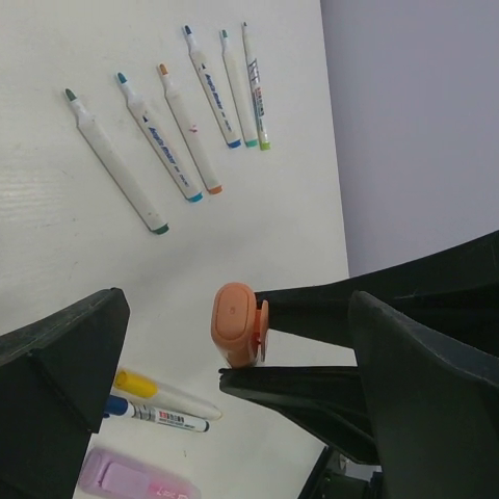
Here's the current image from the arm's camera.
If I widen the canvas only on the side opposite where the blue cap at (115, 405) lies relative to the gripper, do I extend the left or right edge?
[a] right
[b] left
[a] right
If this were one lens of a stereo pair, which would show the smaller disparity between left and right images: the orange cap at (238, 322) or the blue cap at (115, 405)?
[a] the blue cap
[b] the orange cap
[a] the blue cap
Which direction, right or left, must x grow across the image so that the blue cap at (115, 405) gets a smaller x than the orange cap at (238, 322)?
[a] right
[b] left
[a] right
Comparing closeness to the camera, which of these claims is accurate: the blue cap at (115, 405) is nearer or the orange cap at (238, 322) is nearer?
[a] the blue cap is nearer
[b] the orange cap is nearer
[b] the orange cap is nearer
